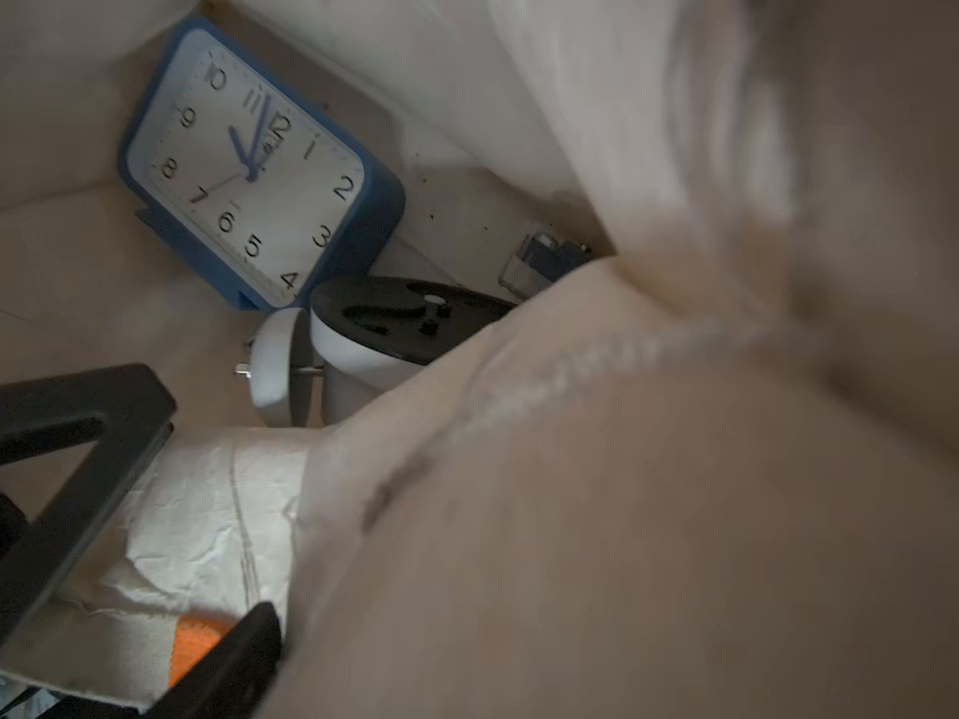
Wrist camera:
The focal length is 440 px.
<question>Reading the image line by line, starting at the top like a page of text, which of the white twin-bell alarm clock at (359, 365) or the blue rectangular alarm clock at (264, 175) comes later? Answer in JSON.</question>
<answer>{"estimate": "the white twin-bell alarm clock"}</answer>
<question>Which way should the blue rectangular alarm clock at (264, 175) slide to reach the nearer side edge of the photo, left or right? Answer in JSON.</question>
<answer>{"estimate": "left"}</answer>
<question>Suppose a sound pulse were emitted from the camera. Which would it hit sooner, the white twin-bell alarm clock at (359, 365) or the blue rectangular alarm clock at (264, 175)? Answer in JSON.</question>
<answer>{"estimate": "the white twin-bell alarm clock"}</answer>
